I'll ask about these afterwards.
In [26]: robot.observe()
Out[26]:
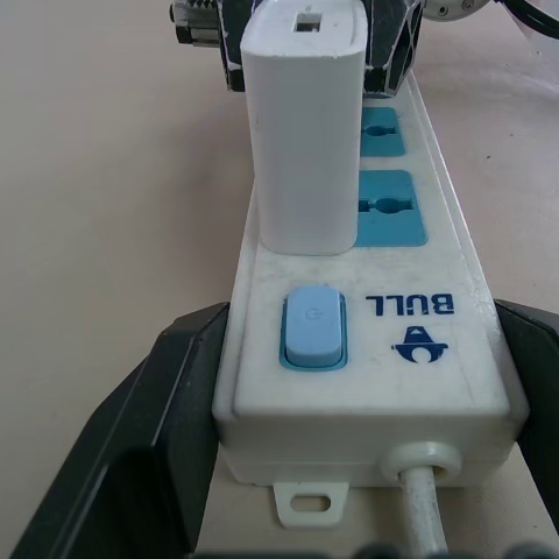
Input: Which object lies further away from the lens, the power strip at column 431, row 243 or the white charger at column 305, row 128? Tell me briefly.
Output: The power strip, it's more distant.
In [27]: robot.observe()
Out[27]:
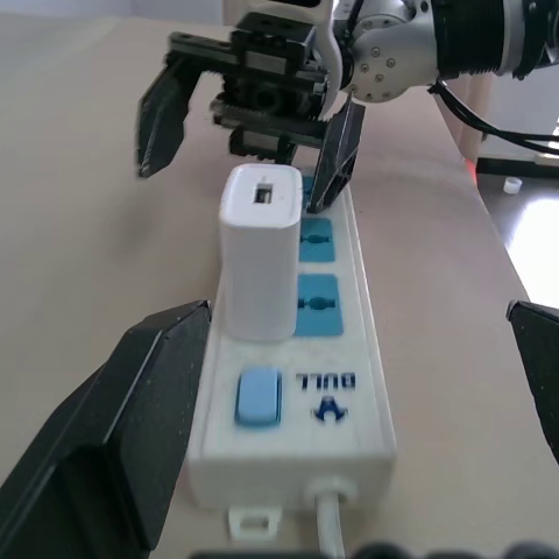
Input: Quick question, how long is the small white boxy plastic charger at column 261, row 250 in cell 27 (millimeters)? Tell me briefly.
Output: Approximately 59 millimeters.
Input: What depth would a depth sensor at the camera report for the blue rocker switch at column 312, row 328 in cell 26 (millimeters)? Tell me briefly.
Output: I'd estimate 90 millimeters.
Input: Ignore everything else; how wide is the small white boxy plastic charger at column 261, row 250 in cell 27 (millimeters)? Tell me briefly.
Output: That'd be about 23 millimeters.
